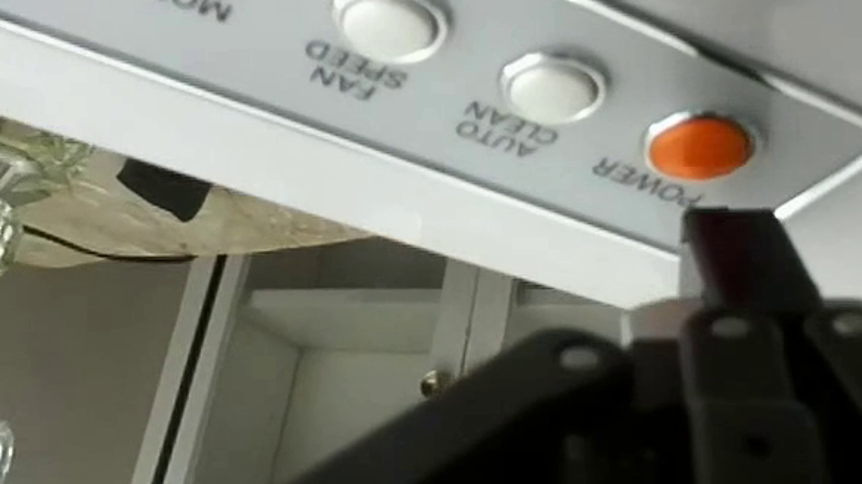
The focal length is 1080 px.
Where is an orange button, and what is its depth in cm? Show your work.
Location: (703, 143)
Endpoints: (647, 148), (752, 148)
Size in the image = 752 - 647 = 105 px
Actual size ≈ 1.6 cm
Distance = focal length * actual size / size in the image = 1080 * 1.6 / 105 = 16.5 cm
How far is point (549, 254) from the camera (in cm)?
20.0
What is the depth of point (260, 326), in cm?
181.7
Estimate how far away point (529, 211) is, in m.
0.187
